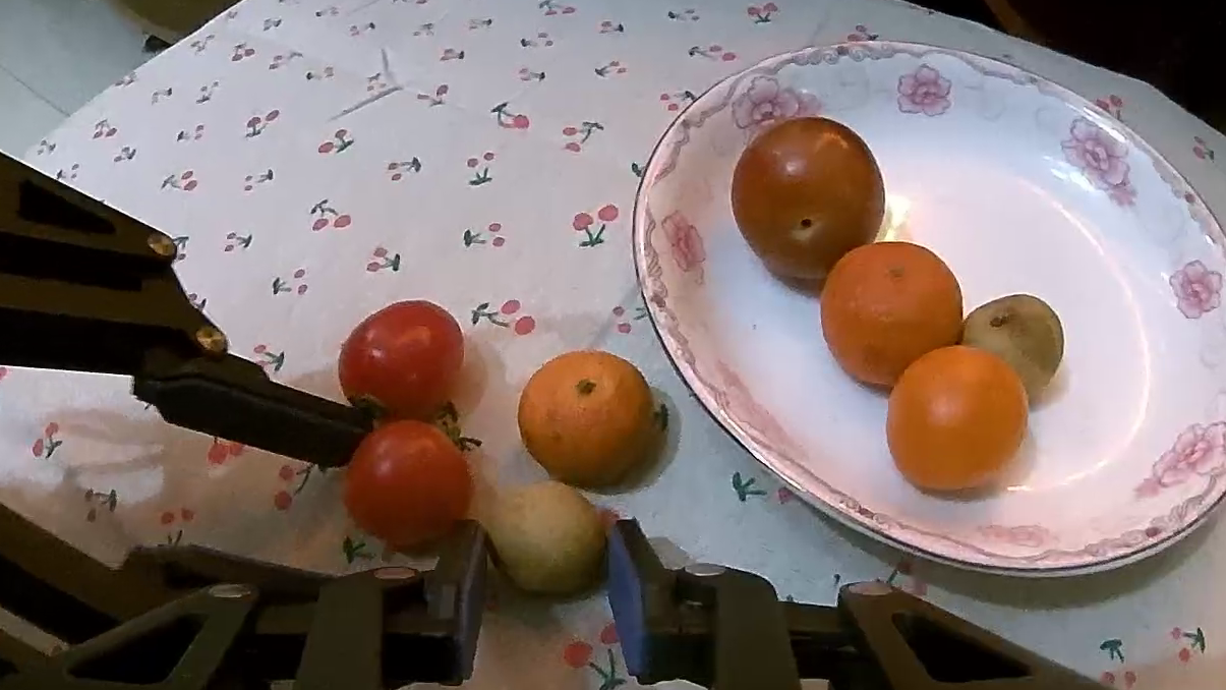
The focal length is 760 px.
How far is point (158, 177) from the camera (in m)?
0.272
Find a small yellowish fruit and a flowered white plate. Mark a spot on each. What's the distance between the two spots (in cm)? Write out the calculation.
Small yellowish fruit: pixel (552, 537), depth: about 14.5 cm
Flowered white plate: pixel (1199, 456), depth: about 12.9 cm
Gap across the image: about 15.4 cm
Depth gap = 14.5 - 12.9 = 1.6 cm
Distance = sqrt(gap across the image^2 + depth gap^2) = sqrt(15.4^2 + 1.6^2) = 15.5 cm
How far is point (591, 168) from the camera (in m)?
0.244
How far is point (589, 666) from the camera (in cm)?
15.3
